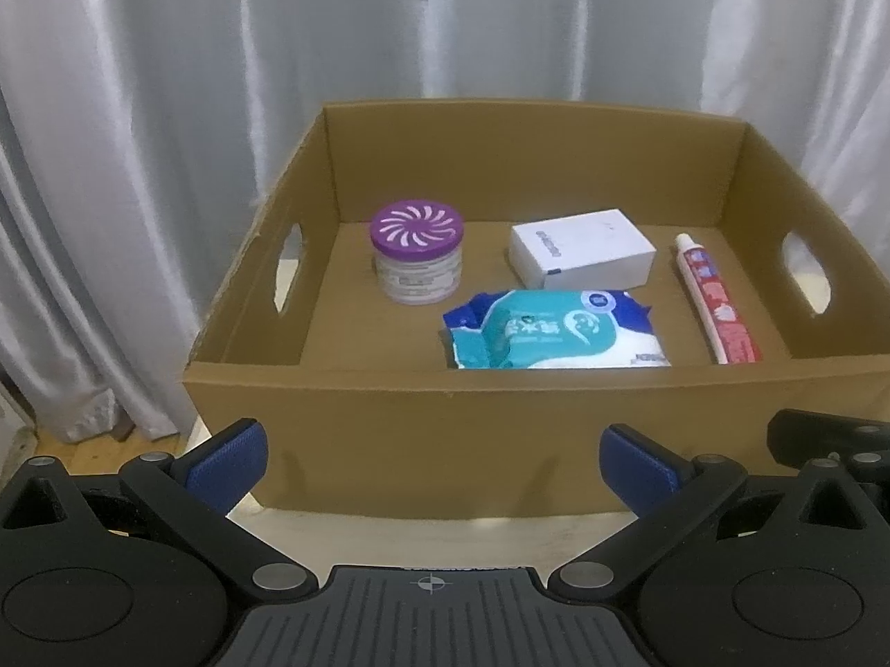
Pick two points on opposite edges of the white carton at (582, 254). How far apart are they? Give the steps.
Physical size: about 10.2 cm
Edge pixels: (512, 266), (651, 244)
Size in the image = sqrt((651 - 512)^2 + (266 - 244)^2) = 141 px
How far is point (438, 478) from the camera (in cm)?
21.3
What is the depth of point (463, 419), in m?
0.18
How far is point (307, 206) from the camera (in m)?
0.33
